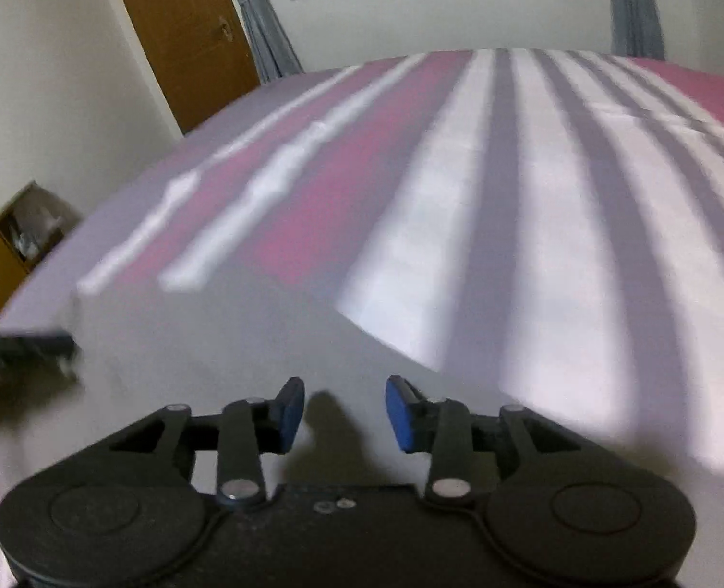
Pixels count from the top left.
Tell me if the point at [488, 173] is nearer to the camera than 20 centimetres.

No.

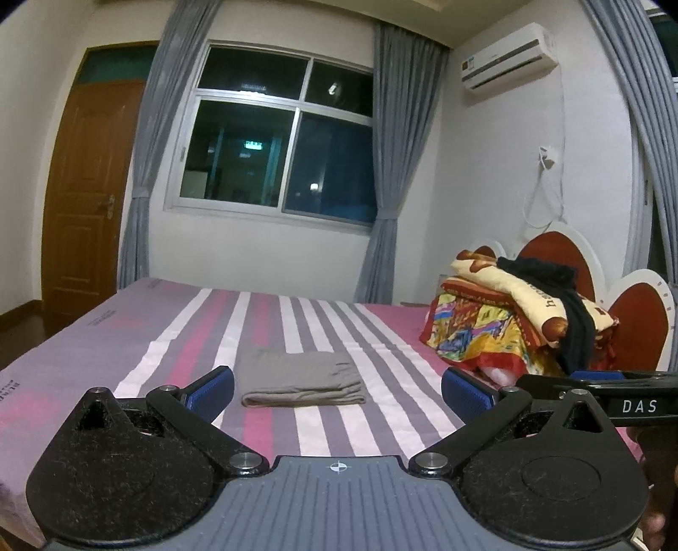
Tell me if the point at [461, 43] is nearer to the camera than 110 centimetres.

No.

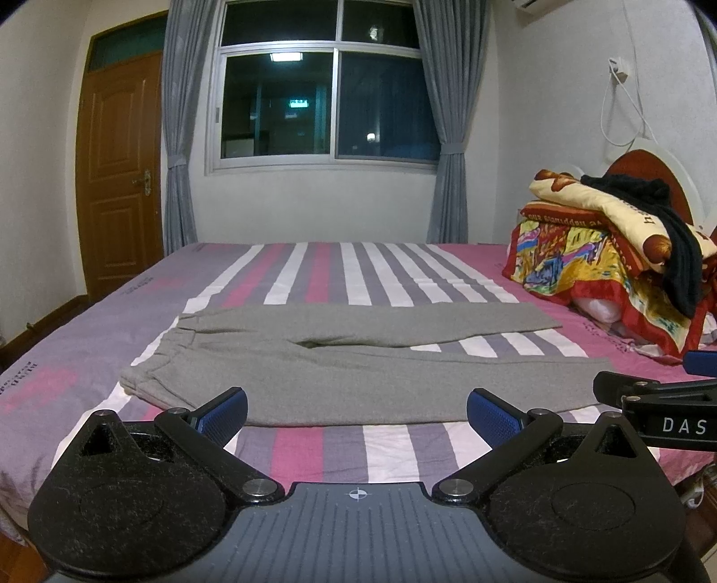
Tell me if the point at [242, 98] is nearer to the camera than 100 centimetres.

No.

